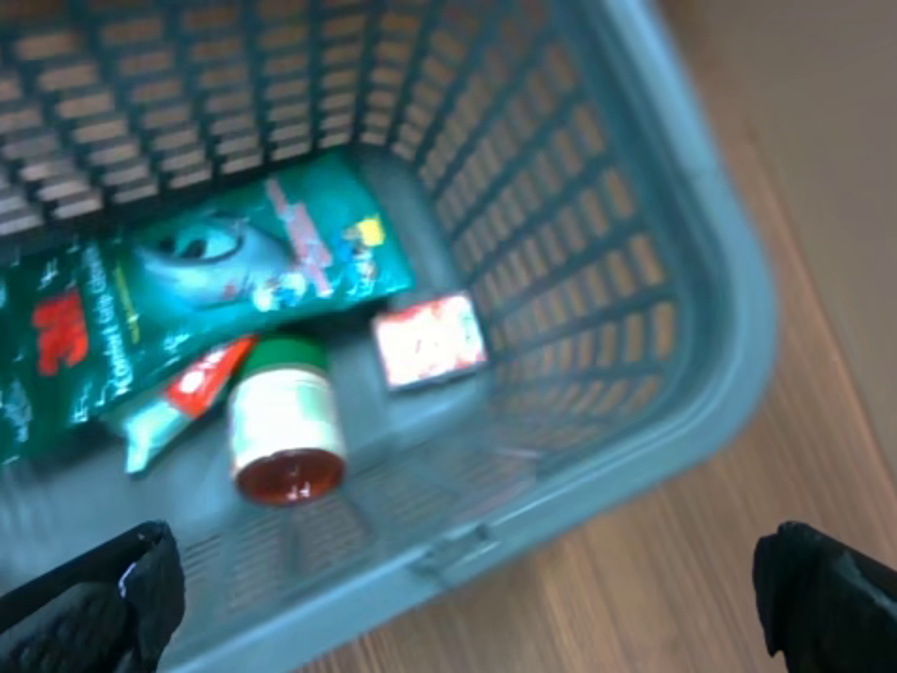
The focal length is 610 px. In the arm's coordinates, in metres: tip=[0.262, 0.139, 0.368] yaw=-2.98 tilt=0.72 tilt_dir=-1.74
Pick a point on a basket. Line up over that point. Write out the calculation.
Basket: pixel (72, 111)
Where the gripper would land: (339, 490)
Gap right in the image ~ -0.159 m
Gap up in the image ~ 0.200 m
Image right, in the arm's axes = (cos(yaw), sin(yaw)) = (cos(-2.98), sin(-2.98)) = (-0.987, -0.161)
Image up, in the arm's axes = (-sin(yaw), cos(yaw)) = (0.161, -0.987)
Move = gap right * image right + gap up * image up = -0.159 * (-0.987, -0.161) + 0.200 * (0.161, -0.987) = (0.189, -0.172) m
Goal = tip + move = (0.262, 0.139) + (0.189, -0.172) = (0.451, -0.033) m
Length of the move = sqrt(0.189**2 + (-0.172)**2) = 0.256 m
Lined up before moving (within 0.02 m)? 0.256 >= 0.02, so no
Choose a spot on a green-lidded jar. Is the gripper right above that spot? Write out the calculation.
Green-lidded jar: pixel (284, 431)
Where the gripper would land: (339, 490)
Gap right in the image ~ -0.035 m
Gap up in the image ~ 0.033 m
Image right, in the arm's axes = (cos(yaw), sin(yaw)) = (cos(-2.98), sin(-2.98)) = (-0.987, -0.161)
Image up, in the arm's axes = (-sin(yaw), cos(yaw)) = (0.161, -0.987)
Move = gap right * image right + gap up * image up = -0.035 * (-0.987, -0.161) + 0.033 * (0.161, -0.987) = (0.040, -0.027) m
Goal = tip + move = (0.262, 0.139) + (0.040, -0.027) = (0.302, 0.112) m
Length of the move = sqrt(0.040**2 + (-0.027)**2) = 0.048 m
Lined up (within 0.02 m)? 0.048 >= 0.02, so no
